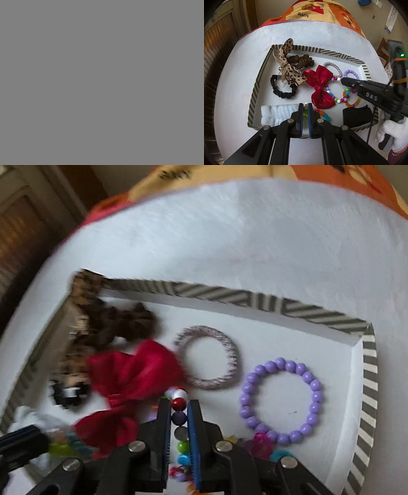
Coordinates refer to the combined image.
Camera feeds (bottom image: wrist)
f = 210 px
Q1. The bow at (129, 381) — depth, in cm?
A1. Roughly 16.0cm from the viewpoint.

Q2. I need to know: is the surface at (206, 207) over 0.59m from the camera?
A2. no

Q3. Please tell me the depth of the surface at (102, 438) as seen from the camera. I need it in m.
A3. The depth is 0.137m.

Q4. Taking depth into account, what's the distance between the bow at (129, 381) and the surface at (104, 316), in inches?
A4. Estimated: 3.3in.

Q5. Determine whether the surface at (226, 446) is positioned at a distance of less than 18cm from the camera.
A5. yes

